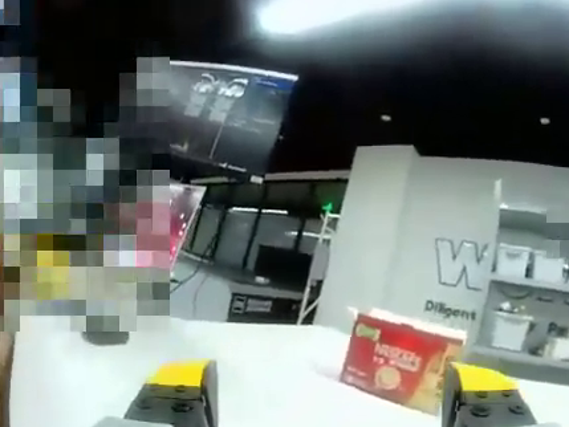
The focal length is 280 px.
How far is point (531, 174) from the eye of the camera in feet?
6.48

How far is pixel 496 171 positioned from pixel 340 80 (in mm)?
1820

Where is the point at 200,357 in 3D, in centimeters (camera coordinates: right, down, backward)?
(-18.3, 29.0, -51.0)

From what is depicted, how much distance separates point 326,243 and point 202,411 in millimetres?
2738

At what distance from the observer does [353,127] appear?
9.525 ft

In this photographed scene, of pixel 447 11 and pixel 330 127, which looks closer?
pixel 447 11

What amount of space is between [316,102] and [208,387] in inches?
113.96

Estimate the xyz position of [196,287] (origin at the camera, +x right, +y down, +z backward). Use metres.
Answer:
(-0.866, 0.692, -2.578)

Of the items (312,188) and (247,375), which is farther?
(312,188)

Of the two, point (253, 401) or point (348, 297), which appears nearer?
point (253, 401)

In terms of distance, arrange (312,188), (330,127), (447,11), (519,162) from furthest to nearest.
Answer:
(312,188)
(330,127)
(519,162)
(447,11)

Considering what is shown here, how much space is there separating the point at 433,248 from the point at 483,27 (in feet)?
6.84

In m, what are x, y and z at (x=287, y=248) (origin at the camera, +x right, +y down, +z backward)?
(0.036, 0.523, -4.163)

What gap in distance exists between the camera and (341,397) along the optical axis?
1.506 feet

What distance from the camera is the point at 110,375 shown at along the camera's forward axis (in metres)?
0.31

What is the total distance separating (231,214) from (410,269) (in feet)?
11.49

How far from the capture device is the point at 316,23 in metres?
1.61

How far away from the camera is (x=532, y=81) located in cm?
129.1

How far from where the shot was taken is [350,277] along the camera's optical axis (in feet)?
8.89

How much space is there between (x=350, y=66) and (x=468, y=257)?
204.7 centimetres

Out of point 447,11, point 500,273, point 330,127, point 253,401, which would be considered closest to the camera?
point 253,401

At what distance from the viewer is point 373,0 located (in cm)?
128.2

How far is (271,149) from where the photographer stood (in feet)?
2.44
